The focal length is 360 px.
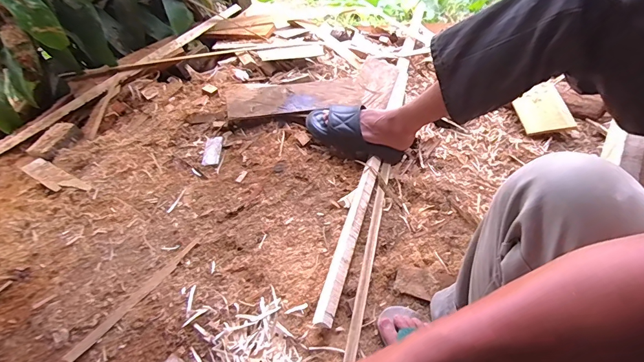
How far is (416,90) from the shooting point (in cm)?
121.2

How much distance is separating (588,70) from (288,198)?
637 mm

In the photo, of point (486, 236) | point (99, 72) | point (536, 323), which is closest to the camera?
point (536, 323)

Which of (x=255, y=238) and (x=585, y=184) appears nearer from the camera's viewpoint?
(x=585, y=184)

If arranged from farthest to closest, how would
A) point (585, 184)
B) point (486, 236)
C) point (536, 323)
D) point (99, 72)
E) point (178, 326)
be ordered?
1. point (99, 72)
2. point (178, 326)
3. point (486, 236)
4. point (585, 184)
5. point (536, 323)

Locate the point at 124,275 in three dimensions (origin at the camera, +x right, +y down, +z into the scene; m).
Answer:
(-0.424, 0.203, 0.777)

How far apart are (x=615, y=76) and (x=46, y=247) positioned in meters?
1.166

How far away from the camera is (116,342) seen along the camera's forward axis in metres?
0.694

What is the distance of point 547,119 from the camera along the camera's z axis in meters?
1.015

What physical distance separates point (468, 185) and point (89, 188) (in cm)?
94.5

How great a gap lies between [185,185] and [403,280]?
578 millimetres

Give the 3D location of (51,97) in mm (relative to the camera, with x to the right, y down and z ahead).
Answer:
(-852, -264, 1140)

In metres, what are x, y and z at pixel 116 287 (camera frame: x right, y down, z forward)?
(-0.432, 0.224, 0.761)

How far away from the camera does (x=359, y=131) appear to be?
910 millimetres

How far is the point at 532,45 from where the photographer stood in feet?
1.963

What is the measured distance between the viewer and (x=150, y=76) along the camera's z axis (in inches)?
45.02

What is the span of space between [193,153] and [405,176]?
1.873ft

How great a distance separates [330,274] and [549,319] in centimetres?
50.3

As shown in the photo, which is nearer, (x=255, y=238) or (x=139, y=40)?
(x=255, y=238)

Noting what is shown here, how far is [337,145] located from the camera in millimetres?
950

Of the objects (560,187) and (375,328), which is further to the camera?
(375,328)

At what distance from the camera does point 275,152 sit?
3.156 feet

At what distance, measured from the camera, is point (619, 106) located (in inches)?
25.76
